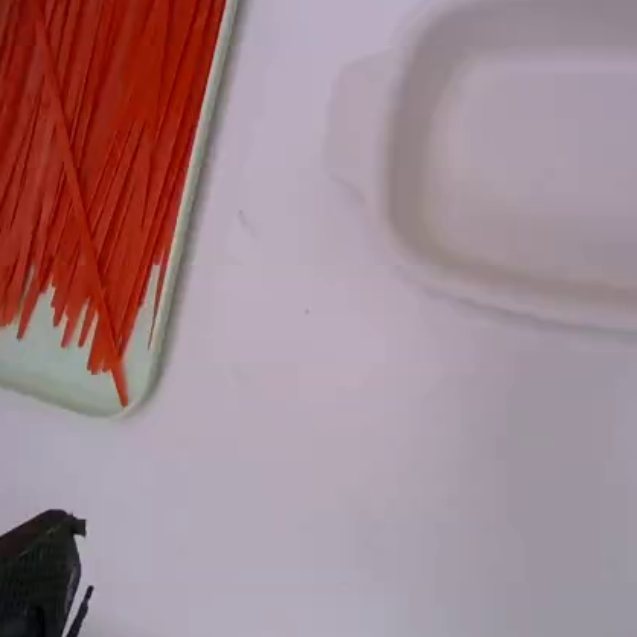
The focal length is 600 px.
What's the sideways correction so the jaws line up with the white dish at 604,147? 112 mm to the right
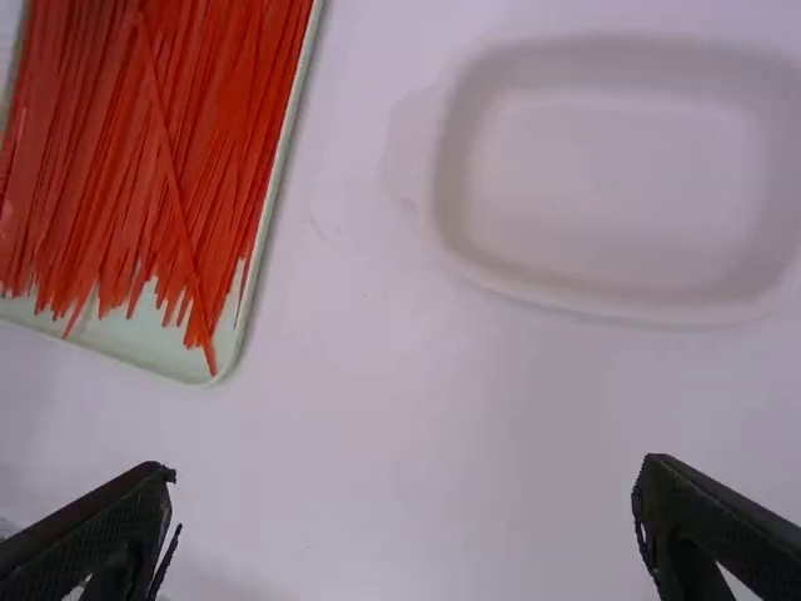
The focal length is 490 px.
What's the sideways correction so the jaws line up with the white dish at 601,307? 99 mm to the right
